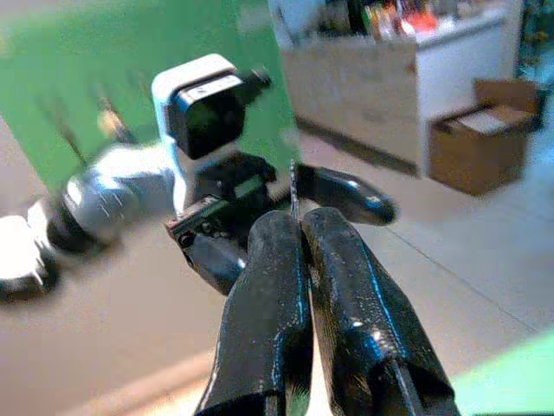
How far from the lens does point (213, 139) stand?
7.96 inches

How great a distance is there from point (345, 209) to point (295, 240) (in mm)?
110

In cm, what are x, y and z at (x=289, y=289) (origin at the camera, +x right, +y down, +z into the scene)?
(0.3, 1.6, 6.3)

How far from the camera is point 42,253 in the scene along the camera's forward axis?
28.1 cm

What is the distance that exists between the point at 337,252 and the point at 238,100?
15.0cm

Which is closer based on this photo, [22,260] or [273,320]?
[273,320]

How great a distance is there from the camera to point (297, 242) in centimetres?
7.9

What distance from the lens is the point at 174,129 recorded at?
7.73 inches

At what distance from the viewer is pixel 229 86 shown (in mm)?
192

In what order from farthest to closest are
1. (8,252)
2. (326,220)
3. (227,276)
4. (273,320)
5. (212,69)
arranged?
(8,252)
(212,69)
(227,276)
(326,220)
(273,320)

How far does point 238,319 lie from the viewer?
6.0 centimetres

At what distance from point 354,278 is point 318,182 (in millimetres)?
133

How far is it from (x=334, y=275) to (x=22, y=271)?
30.6cm

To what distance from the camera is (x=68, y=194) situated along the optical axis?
27.4cm

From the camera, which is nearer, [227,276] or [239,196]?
[227,276]

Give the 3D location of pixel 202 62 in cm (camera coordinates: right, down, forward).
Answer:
(-4.1, -7.9, 19.6)

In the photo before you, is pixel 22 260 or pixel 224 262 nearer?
pixel 224 262

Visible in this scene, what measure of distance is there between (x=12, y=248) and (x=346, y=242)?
1.013 feet

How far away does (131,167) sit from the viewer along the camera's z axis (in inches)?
10.63

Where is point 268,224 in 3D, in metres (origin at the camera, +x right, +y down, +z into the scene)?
(-0.002, 0.005, 0.085)

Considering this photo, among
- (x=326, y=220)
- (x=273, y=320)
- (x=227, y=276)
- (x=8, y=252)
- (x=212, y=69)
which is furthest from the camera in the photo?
(x=8, y=252)

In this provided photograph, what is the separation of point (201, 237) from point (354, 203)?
0.08 metres

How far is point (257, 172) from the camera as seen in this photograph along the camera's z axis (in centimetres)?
21.4
